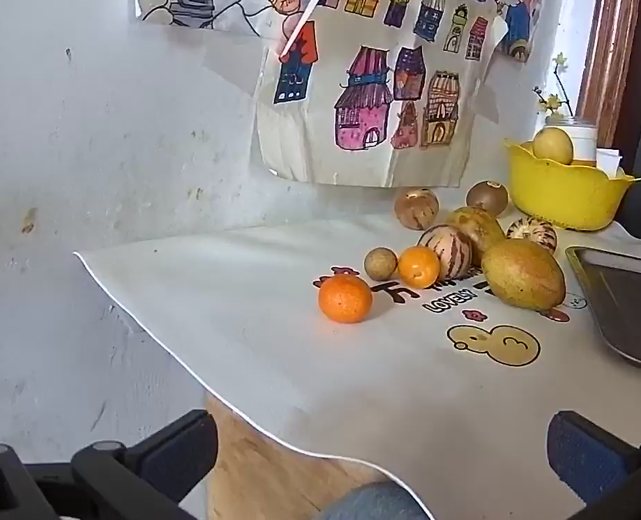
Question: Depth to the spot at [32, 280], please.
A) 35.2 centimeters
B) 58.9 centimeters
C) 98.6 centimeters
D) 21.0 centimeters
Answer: A)

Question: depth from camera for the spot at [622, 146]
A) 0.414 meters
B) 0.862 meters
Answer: B)

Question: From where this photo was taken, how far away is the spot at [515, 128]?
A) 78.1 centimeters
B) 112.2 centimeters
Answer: A)

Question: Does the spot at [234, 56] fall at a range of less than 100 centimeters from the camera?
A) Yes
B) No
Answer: A)

